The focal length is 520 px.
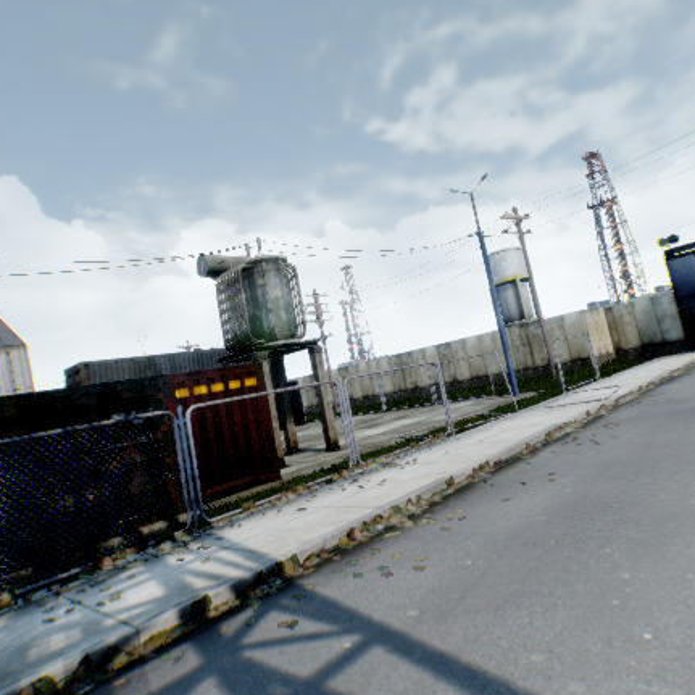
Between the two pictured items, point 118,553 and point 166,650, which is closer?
point 166,650

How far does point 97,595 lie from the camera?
7122 mm

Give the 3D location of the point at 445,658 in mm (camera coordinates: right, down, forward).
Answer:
(773, 2377, 4067)

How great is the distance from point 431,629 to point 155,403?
28.7ft

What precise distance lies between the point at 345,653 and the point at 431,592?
1.16 m

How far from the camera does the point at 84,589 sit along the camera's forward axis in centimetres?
728

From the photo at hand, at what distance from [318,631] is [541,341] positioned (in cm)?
2941

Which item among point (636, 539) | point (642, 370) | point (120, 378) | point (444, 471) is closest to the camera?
point (636, 539)

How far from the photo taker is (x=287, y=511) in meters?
9.54

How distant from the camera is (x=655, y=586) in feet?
14.2

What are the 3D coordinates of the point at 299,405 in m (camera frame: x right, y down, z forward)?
(-3.05, 3.77, 34.94)

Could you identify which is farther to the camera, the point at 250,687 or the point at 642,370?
the point at 642,370

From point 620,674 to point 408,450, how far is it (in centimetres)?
959

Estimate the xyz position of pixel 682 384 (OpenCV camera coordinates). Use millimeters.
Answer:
(11335, 1255, 16549)

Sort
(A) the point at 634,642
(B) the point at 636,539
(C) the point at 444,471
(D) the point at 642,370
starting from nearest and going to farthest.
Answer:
(A) the point at 634,642, (B) the point at 636,539, (C) the point at 444,471, (D) the point at 642,370

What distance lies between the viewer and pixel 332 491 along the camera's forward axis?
1054 cm

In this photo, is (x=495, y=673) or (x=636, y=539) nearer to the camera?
(x=495, y=673)

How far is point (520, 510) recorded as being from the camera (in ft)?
23.7

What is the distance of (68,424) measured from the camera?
10.6m

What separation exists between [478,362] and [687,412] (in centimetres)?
2340

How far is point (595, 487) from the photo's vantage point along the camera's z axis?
7460mm

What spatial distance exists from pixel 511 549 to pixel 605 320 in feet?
97.6

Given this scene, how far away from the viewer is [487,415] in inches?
695
